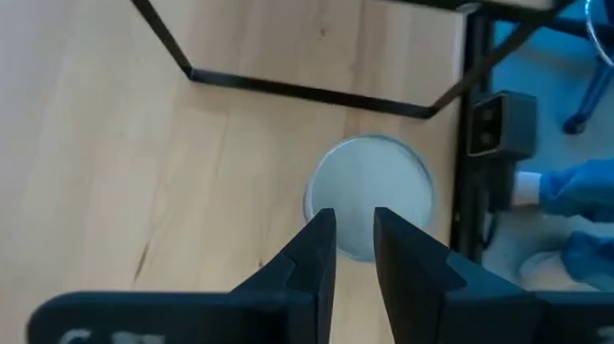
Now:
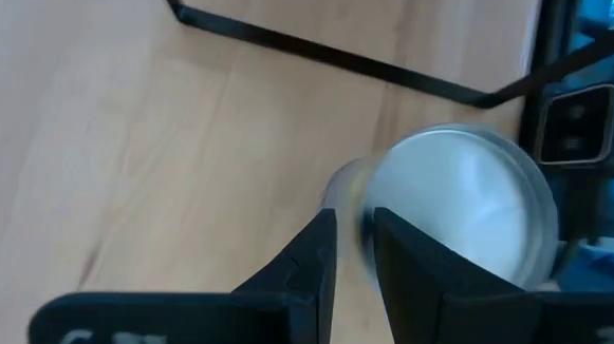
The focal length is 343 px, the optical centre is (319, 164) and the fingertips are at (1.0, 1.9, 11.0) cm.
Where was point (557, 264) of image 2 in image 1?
[488, 231]
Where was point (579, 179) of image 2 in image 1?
[494, 165]
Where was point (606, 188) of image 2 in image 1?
[511, 169]
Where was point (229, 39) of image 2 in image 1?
[228, 89]
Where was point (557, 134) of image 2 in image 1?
[478, 132]
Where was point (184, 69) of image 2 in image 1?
[196, 114]
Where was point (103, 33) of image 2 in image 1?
[136, 94]
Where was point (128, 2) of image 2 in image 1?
[152, 70]
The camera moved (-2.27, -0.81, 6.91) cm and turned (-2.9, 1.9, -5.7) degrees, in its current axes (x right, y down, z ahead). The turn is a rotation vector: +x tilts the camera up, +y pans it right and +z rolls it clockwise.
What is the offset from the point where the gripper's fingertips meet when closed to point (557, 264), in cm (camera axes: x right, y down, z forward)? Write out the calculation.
Same point in image 1: (488, 231)
Lens distortion: small
With the camera's turn undone = (488, 231) rotated by (2.9, -1.9, 5.7) degrees = (466, 228)
Parallax in x = 466 - 557 = -91 px
Pixels from centre = 466 - 319 = 147 px
Depth = (focal length * move right - pixels from centre * move ahead) / parallax = (343 * (-2.27) - 147 * 6.91) / (-91) = (-778.61 - 1015.77) / (-91) = -1794.38 / (-91) = 19.7 cm
Right of the camera: about 13.9 cm
Down from the camera: about 5.9 cm
From the fingertips = (right, down, depth) - fingertips = (13.9, 5.9, 19.7) - (1.0, 1.9, 11.0) = (12.9, 4.0, 8.7) cm
Would the fingertips close on that exact spot? no
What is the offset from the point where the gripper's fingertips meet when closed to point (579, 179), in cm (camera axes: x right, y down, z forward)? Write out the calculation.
Same point in image 1: (494, 165)
Lens distortion: small
With the camera's turn undone = (494, 165) rotated by (2.9, -1.9, 5.7) degrees = (480, 164)
Parallax in x = 480 - 579 = -99 px
Pixels from centre = 480 - 319 = 161 px
Depth = (focal length * move right - pixels from centre * move ahead) / parallax = (343 * (-2.27) - 161 * 6.91) / (-99) = (-778.61 - 1112.51) / (-99) = -1891.12 / (-99) = 19.1 cm
Right of the camera: about 14.7 cm
Down from the camera: about 0.9 cm
From the fingertips = (right, down, depth) - fingertips = (14.7, 0.9, 19.1) - (1.0, 1.9, 11.0) = (13.7, -1.0, 8.1) cm
Would the fingertips close on that exact spot? no
